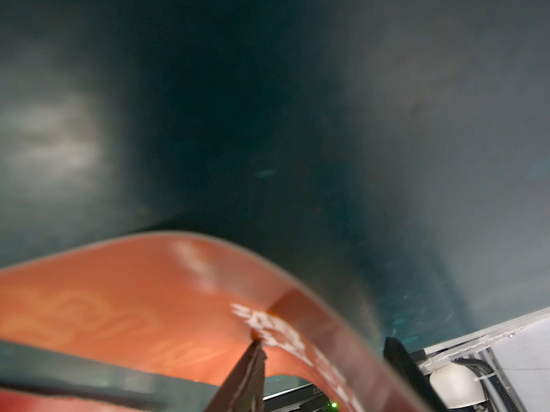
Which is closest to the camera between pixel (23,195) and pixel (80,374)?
pixel (23,195)
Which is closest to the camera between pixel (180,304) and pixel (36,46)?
pixel (36,46)
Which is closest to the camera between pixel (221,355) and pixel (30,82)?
pixel (30,82)
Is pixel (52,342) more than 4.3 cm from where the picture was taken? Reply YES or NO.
YES
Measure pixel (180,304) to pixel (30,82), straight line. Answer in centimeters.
5.1
